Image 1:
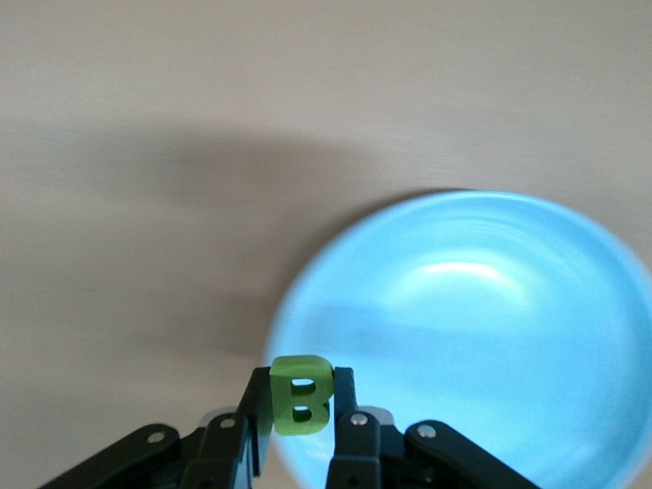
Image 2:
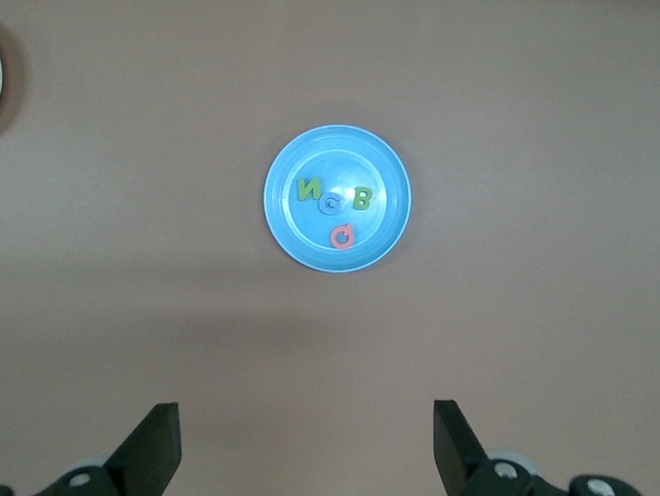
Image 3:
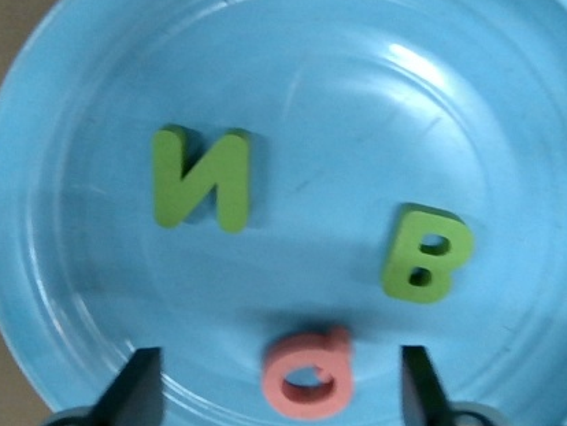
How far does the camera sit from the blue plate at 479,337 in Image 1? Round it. 21 centimeters
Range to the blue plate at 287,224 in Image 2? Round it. 60 centimeters
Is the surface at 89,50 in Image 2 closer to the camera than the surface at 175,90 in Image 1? no
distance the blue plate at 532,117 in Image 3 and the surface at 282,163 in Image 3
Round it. 7 centimeters
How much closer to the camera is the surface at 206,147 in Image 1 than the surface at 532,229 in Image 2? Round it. 39 centimeters
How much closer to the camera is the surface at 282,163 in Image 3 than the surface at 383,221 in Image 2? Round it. 43 centimeters
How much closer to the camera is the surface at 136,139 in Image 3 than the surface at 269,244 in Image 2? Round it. 45 centimeters
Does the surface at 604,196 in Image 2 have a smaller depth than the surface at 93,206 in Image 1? no
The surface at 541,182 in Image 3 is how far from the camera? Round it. 15 centimeters
